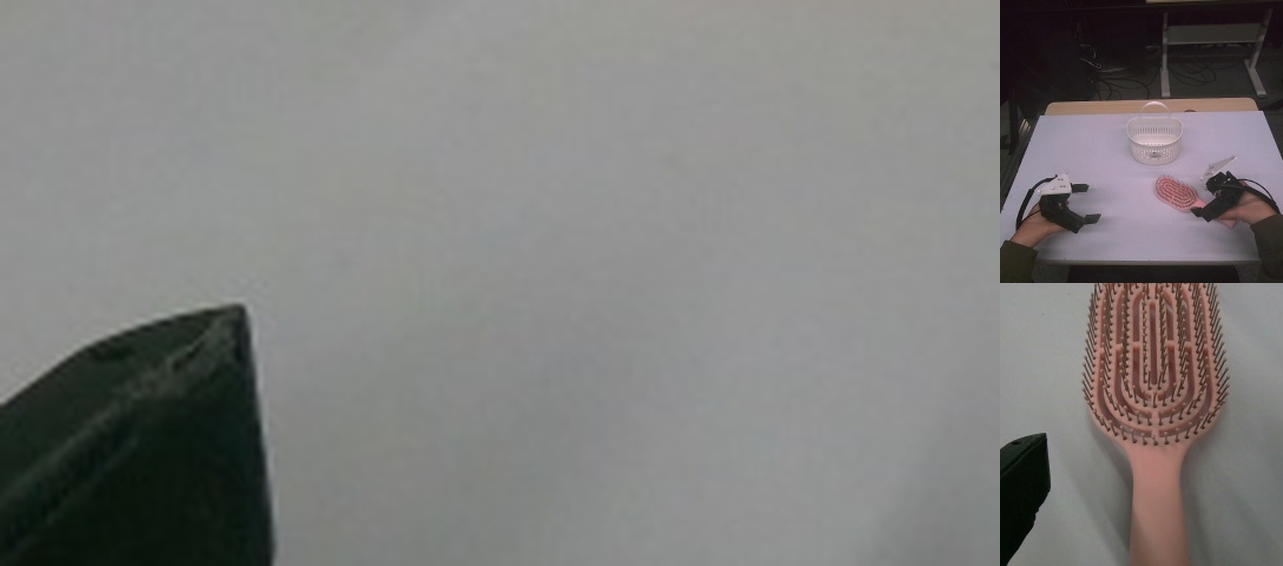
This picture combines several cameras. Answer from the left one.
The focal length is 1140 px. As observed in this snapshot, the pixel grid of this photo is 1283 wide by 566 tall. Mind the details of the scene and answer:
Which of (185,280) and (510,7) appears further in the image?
(510,7)

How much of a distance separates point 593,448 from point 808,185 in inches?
2.58

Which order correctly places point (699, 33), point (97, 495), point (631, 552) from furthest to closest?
point (699, 33)
point (631, 552)
point (97, 495)

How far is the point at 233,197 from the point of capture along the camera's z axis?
20.2 cm

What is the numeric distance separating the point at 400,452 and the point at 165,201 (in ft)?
0.21

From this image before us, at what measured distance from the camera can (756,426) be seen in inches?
6.66

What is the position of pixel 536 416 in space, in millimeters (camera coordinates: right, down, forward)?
(6, 20, 173)

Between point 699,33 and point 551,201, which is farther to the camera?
point 699,33

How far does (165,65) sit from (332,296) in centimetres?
6.4

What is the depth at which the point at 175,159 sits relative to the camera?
0.682 feet

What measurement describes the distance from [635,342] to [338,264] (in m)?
0.05

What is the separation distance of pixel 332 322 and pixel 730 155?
0.08m

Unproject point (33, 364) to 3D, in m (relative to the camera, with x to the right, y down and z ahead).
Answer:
(-0.067, 0.012, 0.183)

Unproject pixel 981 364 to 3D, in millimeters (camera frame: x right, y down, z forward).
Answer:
(78, 13, 174)

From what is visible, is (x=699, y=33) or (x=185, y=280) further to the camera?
(x=699, y=33)

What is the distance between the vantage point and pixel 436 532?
16.3 centimetres

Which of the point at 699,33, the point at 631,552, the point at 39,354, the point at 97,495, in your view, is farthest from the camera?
the point at 699,33

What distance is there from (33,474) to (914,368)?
0.450ft

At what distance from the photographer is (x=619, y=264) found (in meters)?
0.19

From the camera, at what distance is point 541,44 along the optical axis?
224mm

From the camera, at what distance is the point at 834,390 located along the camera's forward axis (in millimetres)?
172

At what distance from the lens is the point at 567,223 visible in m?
0.20

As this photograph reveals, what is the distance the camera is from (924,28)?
8.83 inches
